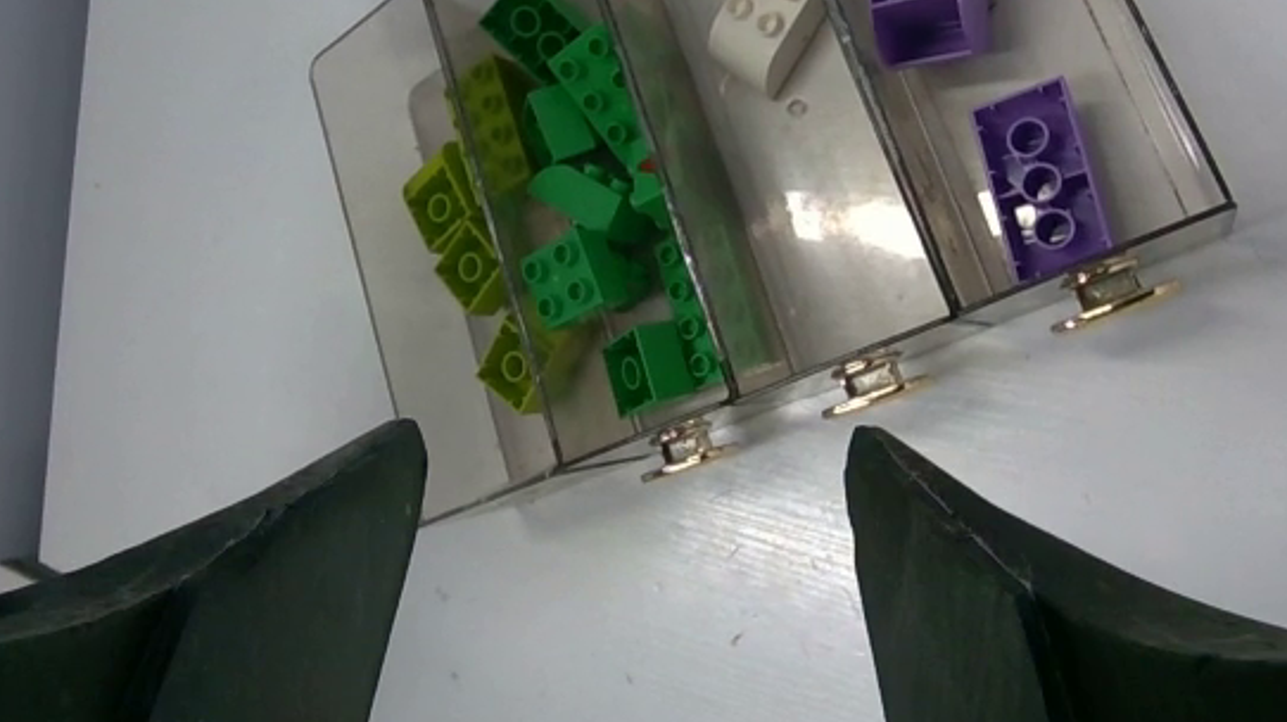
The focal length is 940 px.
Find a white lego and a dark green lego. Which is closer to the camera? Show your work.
White lego: at (770, 15), depth ≈ 35.8 cm
Dark green lego: at (533, 20), depth ≈ 41.9 cm
Compare the depths: 35.8 < 41.9
Answer: white lego
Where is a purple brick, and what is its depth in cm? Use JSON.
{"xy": [1034, 143], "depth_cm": 31.6}
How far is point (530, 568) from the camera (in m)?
0.44
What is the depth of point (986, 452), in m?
0.34
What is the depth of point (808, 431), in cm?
37.2
